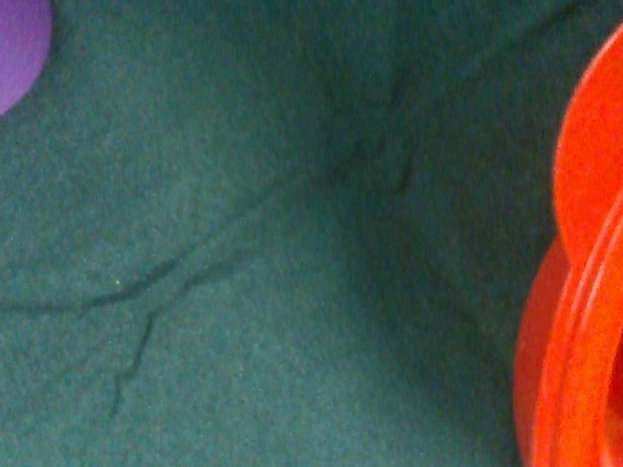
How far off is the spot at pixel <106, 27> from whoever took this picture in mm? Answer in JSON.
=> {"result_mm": 211}
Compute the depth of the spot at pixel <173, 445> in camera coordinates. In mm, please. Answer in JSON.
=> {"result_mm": 208}
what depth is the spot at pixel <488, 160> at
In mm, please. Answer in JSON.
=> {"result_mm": 204}
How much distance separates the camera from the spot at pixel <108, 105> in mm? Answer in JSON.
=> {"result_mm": 211}
